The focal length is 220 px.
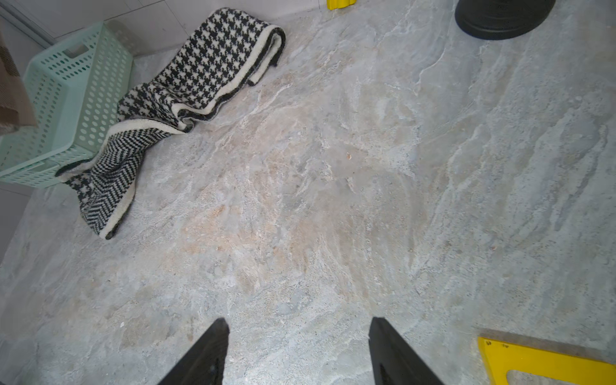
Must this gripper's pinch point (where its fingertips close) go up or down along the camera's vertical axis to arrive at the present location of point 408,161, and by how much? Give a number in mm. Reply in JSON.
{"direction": "up", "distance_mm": 103}

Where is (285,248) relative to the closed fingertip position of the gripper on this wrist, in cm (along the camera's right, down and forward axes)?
(-2.1, 1.3, 21.9)

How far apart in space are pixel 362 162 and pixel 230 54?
355 mm

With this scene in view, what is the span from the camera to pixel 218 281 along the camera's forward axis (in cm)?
32.9

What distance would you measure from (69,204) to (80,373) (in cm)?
33.5

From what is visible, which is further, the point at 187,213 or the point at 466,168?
the point at 187,213

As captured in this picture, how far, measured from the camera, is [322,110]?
1.206ft

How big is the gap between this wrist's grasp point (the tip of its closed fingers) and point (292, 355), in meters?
0.218

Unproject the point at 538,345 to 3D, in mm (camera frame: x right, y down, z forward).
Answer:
(236, 132, 212)

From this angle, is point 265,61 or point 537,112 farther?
point 265,61

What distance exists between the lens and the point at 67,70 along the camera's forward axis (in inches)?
23.81

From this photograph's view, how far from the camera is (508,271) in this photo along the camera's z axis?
0.236 meters

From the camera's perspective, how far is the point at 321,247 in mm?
300

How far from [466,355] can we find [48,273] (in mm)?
722

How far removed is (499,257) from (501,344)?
0.082 meters

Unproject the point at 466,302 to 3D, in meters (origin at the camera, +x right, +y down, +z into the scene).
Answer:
(0.185, 0.103, 0.238)

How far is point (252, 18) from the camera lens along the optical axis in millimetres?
425

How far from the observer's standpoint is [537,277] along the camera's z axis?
22.8 cm

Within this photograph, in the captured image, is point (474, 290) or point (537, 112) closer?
point (474, 290)

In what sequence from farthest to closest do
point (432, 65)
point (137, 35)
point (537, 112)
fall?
point (137, 35) > point (432, 65) > point (537, 112)

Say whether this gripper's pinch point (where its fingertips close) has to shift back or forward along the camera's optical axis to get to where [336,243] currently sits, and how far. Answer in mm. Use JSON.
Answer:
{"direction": "forward", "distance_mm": 201}

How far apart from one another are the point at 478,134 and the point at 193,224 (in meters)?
0.447

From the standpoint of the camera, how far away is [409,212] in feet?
0.925

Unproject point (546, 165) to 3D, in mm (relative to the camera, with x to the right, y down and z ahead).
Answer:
(292, -41, 255)

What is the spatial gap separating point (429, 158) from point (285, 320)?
11.08 inches

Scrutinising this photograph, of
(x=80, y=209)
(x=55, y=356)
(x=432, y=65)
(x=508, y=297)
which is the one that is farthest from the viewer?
(x=80, y=209)

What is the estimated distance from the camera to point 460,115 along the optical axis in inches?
11.80
